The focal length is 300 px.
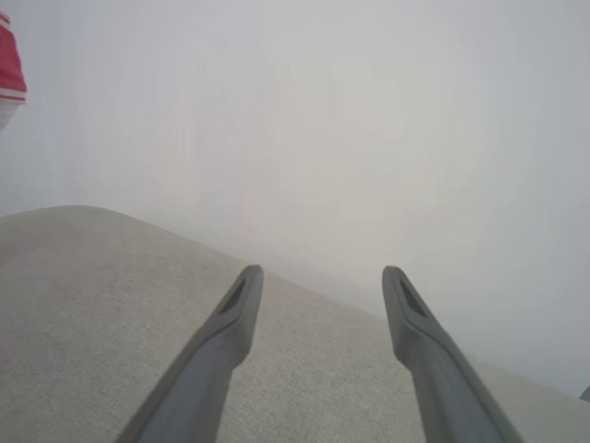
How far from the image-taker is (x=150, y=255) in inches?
17.53

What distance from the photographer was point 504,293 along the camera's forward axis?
17.79 inches

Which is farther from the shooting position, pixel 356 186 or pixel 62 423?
pixel 356 186

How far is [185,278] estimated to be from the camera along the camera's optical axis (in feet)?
1.315

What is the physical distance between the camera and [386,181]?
0.480m

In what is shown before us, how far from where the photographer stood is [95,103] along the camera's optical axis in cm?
70.2

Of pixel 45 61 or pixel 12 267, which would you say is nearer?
pixel 12 267

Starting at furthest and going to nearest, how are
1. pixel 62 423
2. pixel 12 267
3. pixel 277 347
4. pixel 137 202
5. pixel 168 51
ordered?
pixel 137 202 > pixel 168 51 > pixel 12 267 > pixel 277 347 > pixel 62 423

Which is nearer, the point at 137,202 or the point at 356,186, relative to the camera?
the point at 356,186

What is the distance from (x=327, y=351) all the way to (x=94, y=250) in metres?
0.342

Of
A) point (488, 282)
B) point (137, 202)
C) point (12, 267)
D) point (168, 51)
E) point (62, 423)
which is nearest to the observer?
point (62, 423)

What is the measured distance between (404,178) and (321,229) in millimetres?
172

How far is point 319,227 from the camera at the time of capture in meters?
0.555

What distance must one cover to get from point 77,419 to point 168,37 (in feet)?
1.953

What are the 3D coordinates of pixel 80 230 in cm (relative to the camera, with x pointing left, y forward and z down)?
(32.7, 48.4, 1.4)

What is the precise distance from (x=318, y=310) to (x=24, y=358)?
284mm

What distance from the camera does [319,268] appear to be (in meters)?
0.580

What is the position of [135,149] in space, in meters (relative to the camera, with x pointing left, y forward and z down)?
(0.349, 0.690, -0.158)

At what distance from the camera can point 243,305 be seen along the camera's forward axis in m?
0.089

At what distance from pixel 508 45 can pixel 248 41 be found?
38.4cm

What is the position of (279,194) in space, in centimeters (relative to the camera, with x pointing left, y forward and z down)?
(2.7, 56.9, -5.0)

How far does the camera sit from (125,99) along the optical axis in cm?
66.0

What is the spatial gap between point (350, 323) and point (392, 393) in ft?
0.328
